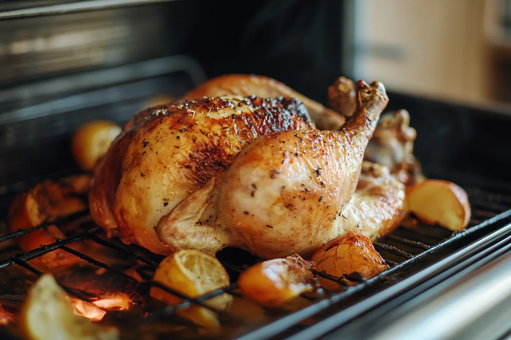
Question: Which is nearer to us in this shot, the spot at pixel (422,220) or the spot at pixel (204,277)?
Answer: The spot at pixel (204,277).

Question: What's the z-distance of the roasted lemon wedge at (192,284) from the camera? Answer in inches. No need to be exact.
Answer: 21 inches.

Question: Give the 3D distance separating the roasted lemon wedge at (192,284) and the roasted whole chicken at (245,175). Answer in inches. No need to be exact.
Answer: 3 inches.

Question: How much distance separates the camera from the roasted whole chicken at (245,175)? Answer in inches. No need to be exact.
Answer: 22 inches.

Question: In the actual world, the spot at pixel (167,166) is how far from the spot at pixel (204,277)? Answer in inches. No need to be exact.
Answer: 3 inches.

Question: What's the distance from my viewpoint to the spot at pixel (167,166)? Answer in inches. No need to be exact.
Answer: 22 inches.

Question: At what distance from the camera does the spot at pixel (123,213) appear? Answer in inches. No need to be exact.
Answer: 23 inches.

